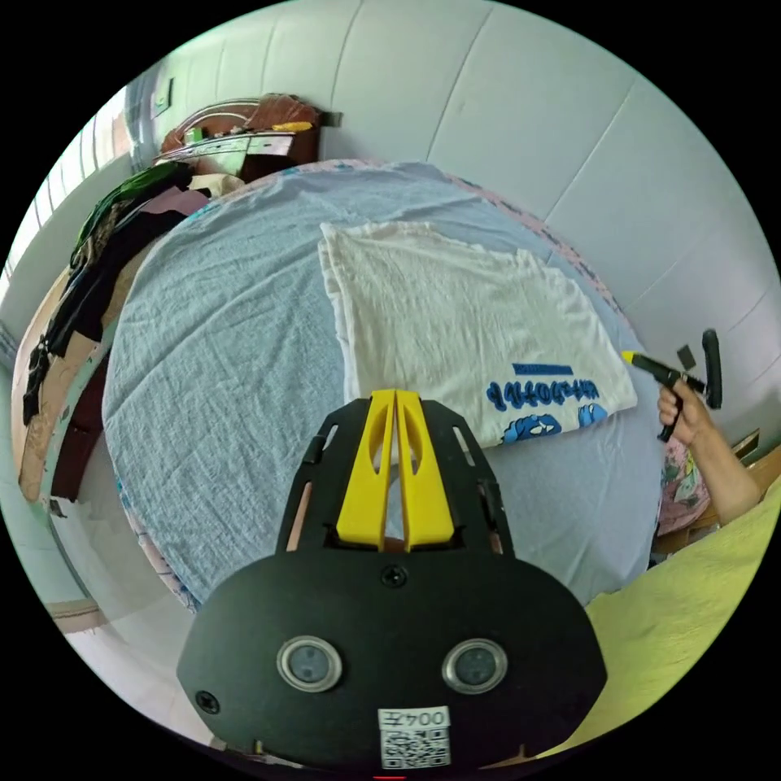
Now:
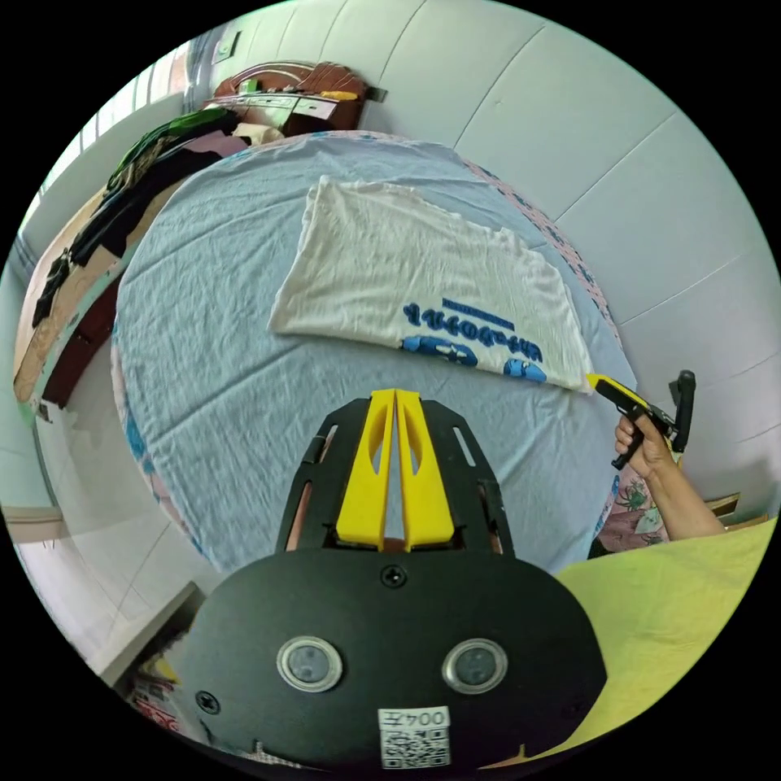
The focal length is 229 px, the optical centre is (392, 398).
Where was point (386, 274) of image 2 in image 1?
[455, 352]
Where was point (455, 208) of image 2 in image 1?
[471, 238]
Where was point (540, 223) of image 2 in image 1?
[536, 228]
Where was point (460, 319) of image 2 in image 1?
[534, 383]
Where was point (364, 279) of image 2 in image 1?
[436, 367]
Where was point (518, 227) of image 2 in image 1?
[526, 242]
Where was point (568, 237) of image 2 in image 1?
[560, 234]
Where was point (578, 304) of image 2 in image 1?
[599, 312]
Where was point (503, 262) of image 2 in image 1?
[537, 293]
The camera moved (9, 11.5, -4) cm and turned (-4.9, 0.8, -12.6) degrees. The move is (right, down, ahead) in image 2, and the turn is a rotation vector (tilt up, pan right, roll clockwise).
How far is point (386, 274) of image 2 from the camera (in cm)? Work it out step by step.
Same point in image 1: (455, 352)
Lens distortion: too large to triangulate
Estimated depth ≈ 29.8 cm
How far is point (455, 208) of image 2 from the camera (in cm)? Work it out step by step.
Same point in image 1: (471, 238)
Lens distortion: too large to triangulate
Estimated depth ≈ 42.2 cm
